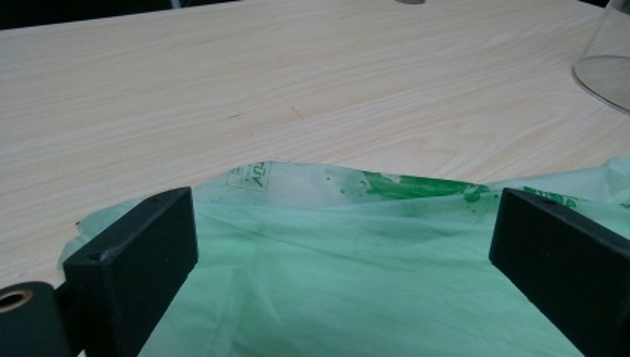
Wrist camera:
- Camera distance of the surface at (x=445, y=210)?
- 171 mm
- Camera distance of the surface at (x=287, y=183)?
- 176 mm
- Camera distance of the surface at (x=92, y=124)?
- 235 mm
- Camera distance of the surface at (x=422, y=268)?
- 160 mm
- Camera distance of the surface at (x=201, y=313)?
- 140 mm
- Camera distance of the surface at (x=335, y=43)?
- 350 mm
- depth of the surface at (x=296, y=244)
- 163 mm
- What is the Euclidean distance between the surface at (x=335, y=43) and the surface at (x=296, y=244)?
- 261 mm
